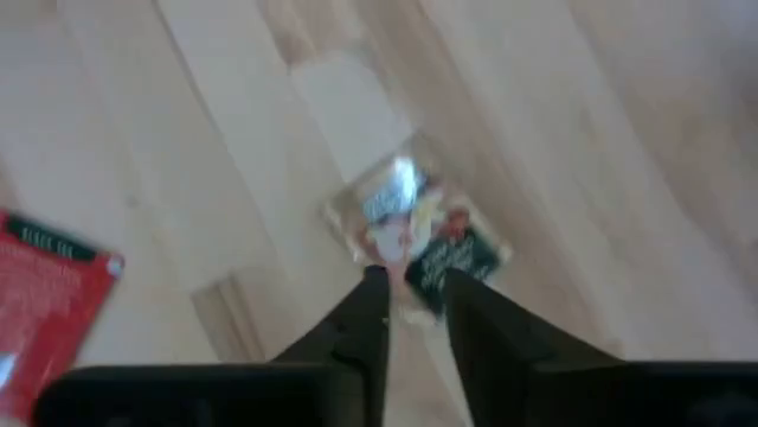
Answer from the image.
the white-and-green sachet near column 417, row 237 vs the red sachet near column 47, row 295 nearest fingers: The white-and-green sachet.
